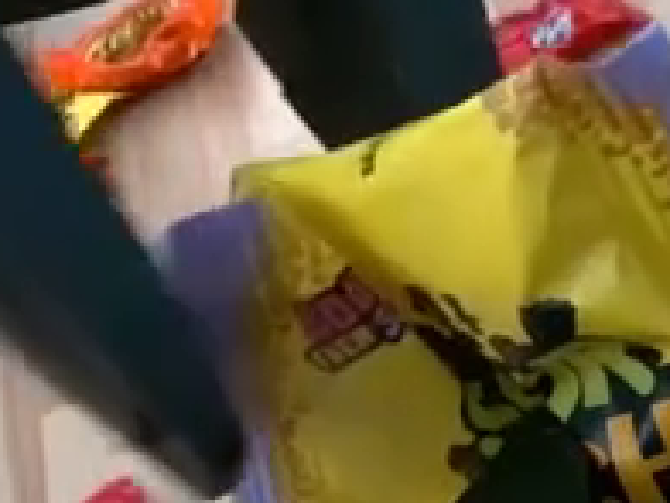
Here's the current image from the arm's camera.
What's the distance from my viewpoint to the spot at pixel column 558, row 316? No need to be exact. Answer in a sentence.
I'd say 0.09 m.

Need depth of the yellow candy at pixel column 521, row 337 from the camera. No need to be exact. Tell me briefly.
About 0.09 m.

Estimate how far from the lens the spot at pixel column 429, row 412 is. No need to be exact. Tell me briefly.
Approximately 0.10 m.

From the yellow candy at pixel column 521, row 337, how far is the spot at pixel column 647, row 189? No need to be exact. Tell me briefly.
Around 0.02 m, point to point.

At what distance from the camera does the spot at pixel column 647, row 189 appear? No need to be exact. Answer in a sentence.
That's 0.10 m.

